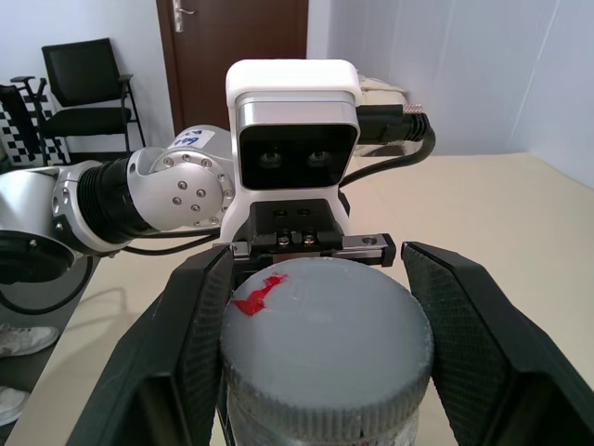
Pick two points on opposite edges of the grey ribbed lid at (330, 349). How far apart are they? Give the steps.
Real size: about 4.4 cm
Opposite edges: (222, 349), (432, 349)
Size in the image = 432 - 222 = 210 px
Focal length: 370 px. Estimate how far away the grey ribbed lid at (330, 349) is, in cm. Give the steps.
Distance from the camera = focal length * real size / size in the image = 370 * 4.4 / 210 = 7.8 cm
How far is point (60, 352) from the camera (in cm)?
29.2
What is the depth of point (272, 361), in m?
0.073
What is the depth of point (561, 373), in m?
0.058
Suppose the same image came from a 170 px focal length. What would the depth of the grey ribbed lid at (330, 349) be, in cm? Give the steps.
Distance from the camera = focal length * real size / size in the image = 170 * 4.4 / 210 = 3.6 cm
